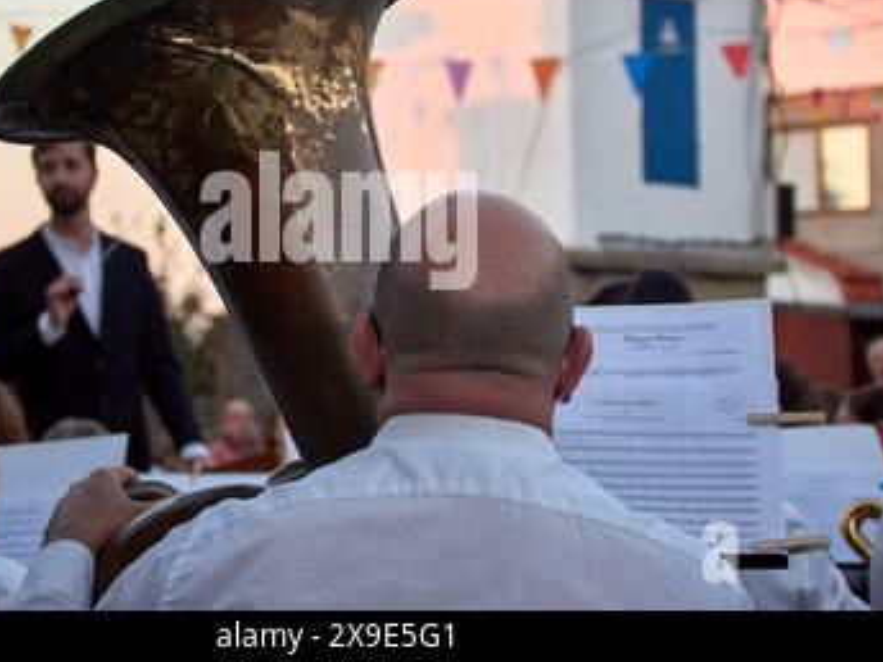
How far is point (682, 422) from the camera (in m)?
2.518
